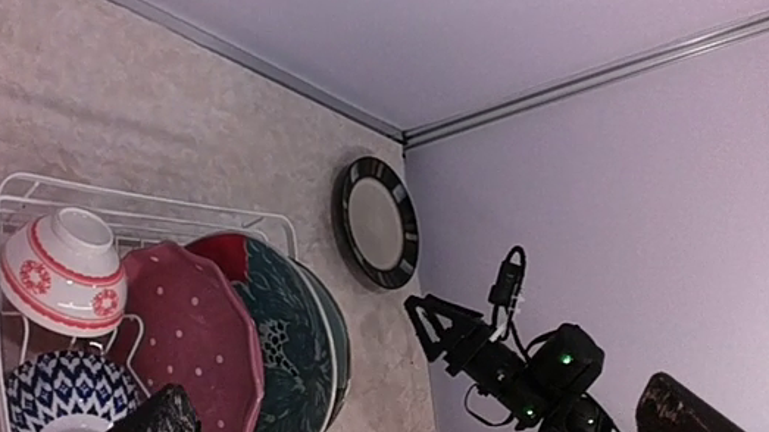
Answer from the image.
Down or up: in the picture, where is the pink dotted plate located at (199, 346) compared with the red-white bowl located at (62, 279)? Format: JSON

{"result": "down"}

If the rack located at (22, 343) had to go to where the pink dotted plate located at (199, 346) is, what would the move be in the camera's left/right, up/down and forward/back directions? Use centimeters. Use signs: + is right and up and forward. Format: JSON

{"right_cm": 10.5, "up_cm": -1.8, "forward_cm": 8.9}

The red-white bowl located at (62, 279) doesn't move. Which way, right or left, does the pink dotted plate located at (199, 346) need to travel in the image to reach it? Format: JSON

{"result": "left"}

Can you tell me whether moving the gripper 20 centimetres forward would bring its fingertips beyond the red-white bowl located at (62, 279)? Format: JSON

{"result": true}

